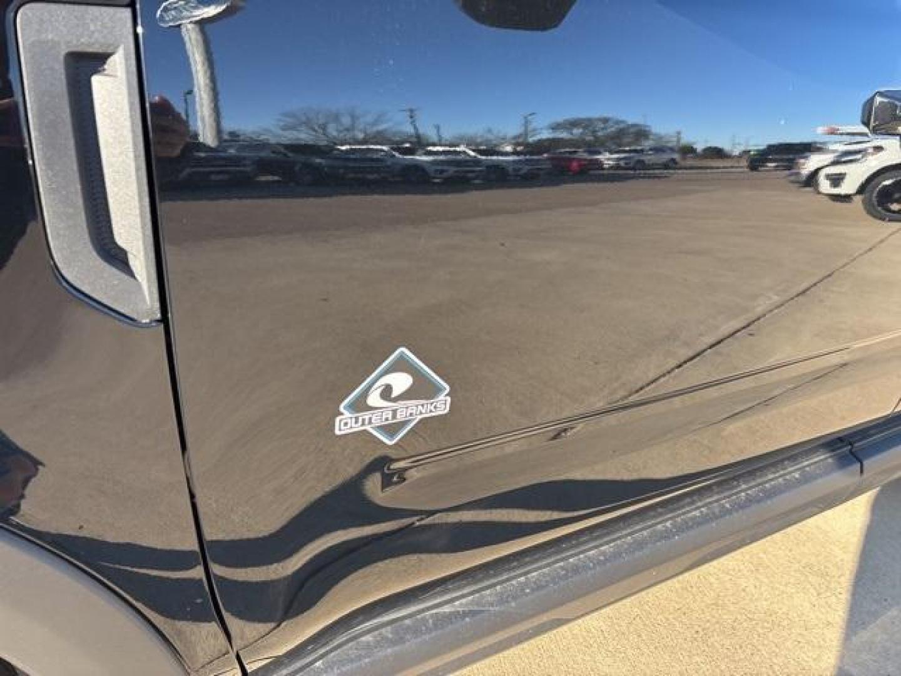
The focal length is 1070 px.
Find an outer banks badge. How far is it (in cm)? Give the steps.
Position in the image: (394, 399)
Opposite edges: (335, 428), (439, 378)
Size in pixels = sqrt((439 - 335)^2 + (428 - 378)^2) = 115 px
Actual size: about 10.5 cm
Depth = focal length * actual size / size in pixels = 1070 * 10.5 / 115 = 97.7 cm
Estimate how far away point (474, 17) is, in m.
0.944
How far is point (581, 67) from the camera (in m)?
1.007
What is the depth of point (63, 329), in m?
0.833
